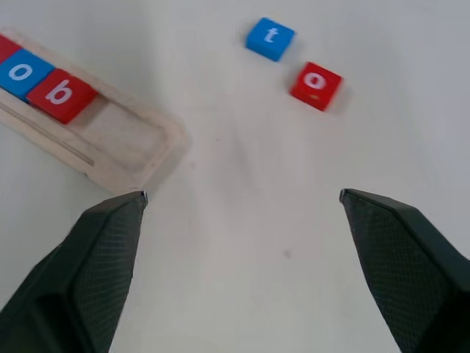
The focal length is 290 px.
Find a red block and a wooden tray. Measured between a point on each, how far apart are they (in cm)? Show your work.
Red block: at (62, 95), depth ≈ 20.7 cm
Wooden tray: at (118, 141), depth ≈ 20.3 cm
Gap in the image plane ≈ 5.4 cm
Depth gap = 20.7 − 20.3 = 0.4 cm
Distance = √(gap in the image plane² + depth gap²) = √(5.4² + 0.4²) = 5.4 cm
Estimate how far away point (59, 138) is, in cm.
20.2
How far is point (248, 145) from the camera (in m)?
0.203
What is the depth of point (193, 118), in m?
0.211
